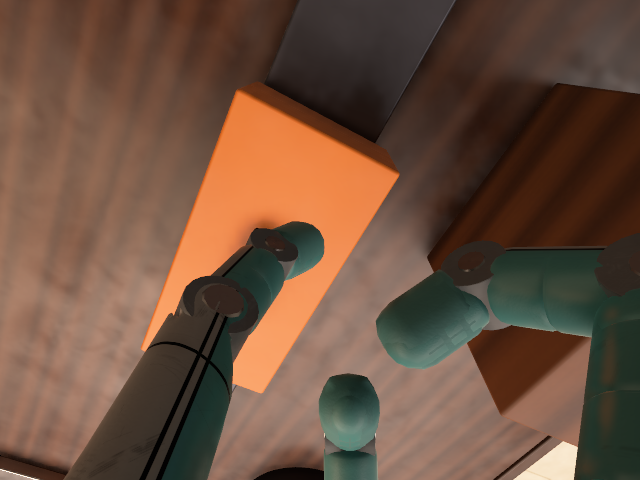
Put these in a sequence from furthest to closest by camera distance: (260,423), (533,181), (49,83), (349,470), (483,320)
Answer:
(260,423) > (49,83) > (533,181) > (349,470) > (483,320)

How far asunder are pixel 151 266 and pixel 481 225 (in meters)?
0.247

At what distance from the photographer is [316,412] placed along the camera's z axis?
14.47 inches

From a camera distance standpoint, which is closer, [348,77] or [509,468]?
[348,77]

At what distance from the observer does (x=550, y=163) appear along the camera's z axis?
19.8cm

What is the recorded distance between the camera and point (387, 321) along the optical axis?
9.0cm

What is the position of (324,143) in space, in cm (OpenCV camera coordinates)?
(0.2, -4.6, 17.7)

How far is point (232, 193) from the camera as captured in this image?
0.190 meters

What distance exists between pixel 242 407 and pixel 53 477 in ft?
0.823

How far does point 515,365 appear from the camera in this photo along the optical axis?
0.534 ft

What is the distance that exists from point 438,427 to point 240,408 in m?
0.201

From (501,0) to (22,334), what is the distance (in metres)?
0.449

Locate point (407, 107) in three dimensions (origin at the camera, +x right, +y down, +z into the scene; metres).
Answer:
(0.056, -0.085, 0.234)

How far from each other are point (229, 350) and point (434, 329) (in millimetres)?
46

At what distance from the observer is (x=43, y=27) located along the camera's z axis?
219 mm

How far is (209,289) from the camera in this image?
82 millimetres

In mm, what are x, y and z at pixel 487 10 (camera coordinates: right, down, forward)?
(96, -131, 209)

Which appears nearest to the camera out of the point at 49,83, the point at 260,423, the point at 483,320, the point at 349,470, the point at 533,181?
the point at 483,320

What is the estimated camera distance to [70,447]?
0.404 m

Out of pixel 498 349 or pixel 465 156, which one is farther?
pixel 465 156

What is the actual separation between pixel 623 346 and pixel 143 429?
7.3 cm

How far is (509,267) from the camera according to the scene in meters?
0.081

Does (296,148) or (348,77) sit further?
(348,77)
